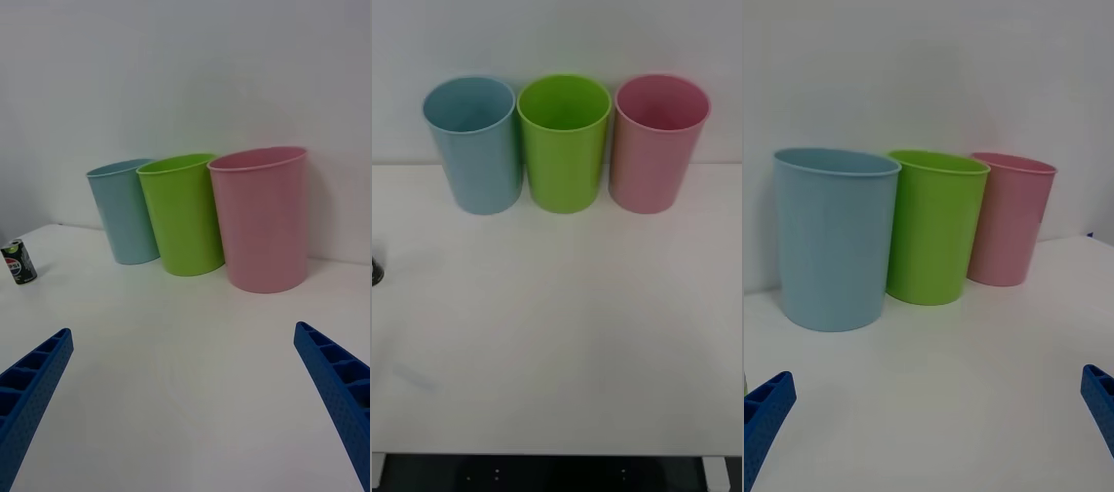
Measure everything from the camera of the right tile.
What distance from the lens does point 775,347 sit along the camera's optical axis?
48.7cm

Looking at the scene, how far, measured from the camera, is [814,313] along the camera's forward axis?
0.517 meters

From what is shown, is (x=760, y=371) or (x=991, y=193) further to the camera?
(x=991, y=193)

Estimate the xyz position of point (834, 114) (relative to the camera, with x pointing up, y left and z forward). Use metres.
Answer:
(0.192, 0.138, 0.577)

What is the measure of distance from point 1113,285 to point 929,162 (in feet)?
1.535

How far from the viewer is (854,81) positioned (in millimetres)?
577

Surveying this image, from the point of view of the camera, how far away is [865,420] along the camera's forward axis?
15.20 inches

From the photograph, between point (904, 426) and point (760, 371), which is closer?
point (904, 426)

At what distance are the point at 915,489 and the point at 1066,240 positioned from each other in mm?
869

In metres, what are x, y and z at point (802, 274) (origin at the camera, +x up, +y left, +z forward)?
(-0.037, 0.164, 0.501)

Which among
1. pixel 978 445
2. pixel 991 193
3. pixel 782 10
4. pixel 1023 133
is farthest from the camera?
pixel 1023 133

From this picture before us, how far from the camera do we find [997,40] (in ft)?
2.277

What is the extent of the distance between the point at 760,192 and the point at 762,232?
0.196 ft

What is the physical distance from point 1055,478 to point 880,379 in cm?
21.5

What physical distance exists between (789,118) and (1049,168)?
467mm

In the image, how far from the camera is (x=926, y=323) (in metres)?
0.578

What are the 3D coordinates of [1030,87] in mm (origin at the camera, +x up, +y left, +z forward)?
(316, -203, 778)

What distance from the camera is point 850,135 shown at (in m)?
0.602

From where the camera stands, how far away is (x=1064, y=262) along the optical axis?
35.21 inches

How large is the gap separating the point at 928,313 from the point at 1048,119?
1.705 ft

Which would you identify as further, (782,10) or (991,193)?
(991,193)

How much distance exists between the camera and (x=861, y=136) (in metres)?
0.614

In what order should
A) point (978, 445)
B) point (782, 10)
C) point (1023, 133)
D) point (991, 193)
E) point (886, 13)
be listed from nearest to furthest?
point (978, 445) < point (782, 10) < point (886, 13) < point (991, 193) < point (1023, 133)
